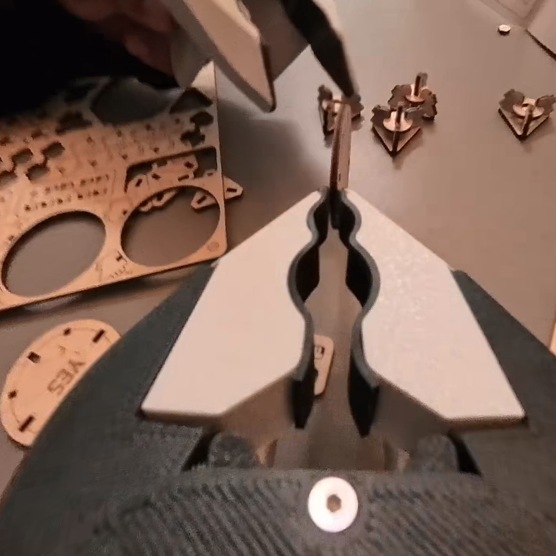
the surface at column 435, row 546 range from camera - 4.9 centimeters
distance from the surface at column 435, row 546 to the surface at column 68, row 277 - 22.0 centimeters
the surface at column 261, row 365 camera range - 7.6 centimeters
the surface at column 333, row 257 distance to camera - 20.2 centimeters
